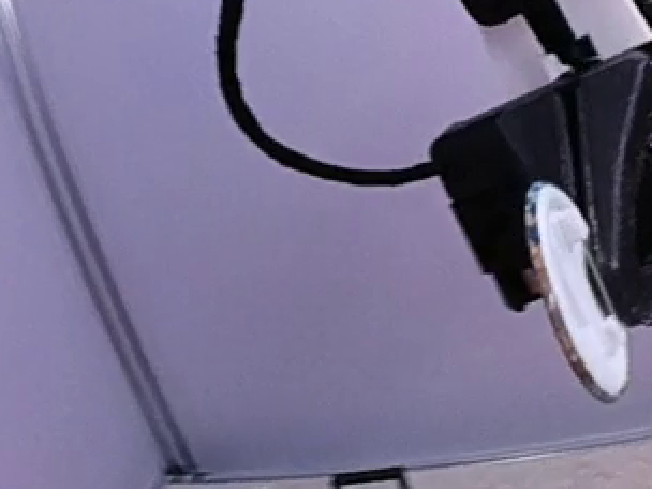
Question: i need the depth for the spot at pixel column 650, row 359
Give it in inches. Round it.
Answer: 29in

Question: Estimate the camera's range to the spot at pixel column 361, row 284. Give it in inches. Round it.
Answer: 31in

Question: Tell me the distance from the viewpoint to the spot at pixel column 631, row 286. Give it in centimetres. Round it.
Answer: 15cm

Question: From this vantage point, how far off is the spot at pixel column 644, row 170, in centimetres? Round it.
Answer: 19cm

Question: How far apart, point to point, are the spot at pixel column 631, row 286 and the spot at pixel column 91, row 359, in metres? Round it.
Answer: 0.76m

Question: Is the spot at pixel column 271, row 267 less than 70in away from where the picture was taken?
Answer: Yes

